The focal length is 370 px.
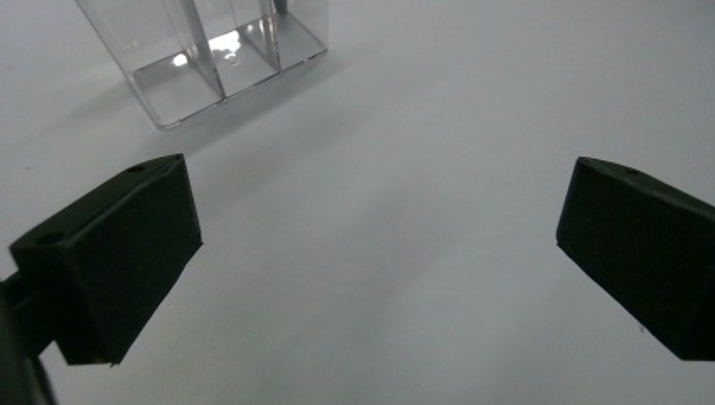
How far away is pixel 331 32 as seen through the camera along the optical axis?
27.2 cm

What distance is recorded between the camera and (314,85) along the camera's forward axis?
0.804ft

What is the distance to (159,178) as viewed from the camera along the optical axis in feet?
0.244

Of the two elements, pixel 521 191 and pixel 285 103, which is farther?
pixel 285 103

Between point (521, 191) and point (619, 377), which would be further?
point (521, 191)

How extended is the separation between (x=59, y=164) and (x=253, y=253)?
0.124m

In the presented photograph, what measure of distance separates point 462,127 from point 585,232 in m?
0.164

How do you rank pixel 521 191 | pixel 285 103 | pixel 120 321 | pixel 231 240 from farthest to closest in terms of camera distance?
pixel 285 103 > pixel 521 191 > pixel 231 240 > pixel 120 321

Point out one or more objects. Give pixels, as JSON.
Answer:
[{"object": "clear box", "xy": [211, 64]}]

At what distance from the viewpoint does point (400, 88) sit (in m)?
0.249

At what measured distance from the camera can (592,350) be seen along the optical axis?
174 mm

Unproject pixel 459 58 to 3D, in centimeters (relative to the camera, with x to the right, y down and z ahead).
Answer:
(7.5, -10.6, 26.8)

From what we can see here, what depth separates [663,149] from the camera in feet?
0.781

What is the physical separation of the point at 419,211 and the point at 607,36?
23.4 cm

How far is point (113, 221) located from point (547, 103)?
0.266 meters

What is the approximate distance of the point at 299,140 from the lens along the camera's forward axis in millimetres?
222

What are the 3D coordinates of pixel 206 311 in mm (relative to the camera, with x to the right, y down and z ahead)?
(-71, 51, 170)

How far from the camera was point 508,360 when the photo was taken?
0.169 meters
